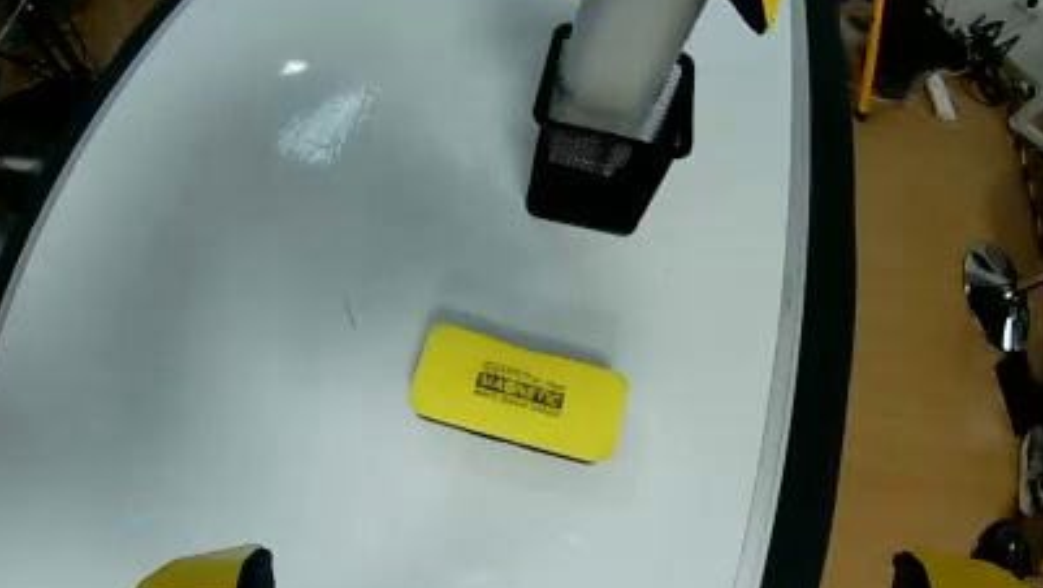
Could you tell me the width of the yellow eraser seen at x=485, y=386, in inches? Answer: 1.8 inches
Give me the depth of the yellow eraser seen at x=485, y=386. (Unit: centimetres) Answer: 27.5 centimetres
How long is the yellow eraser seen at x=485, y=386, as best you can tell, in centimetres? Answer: 10.8 centimetres
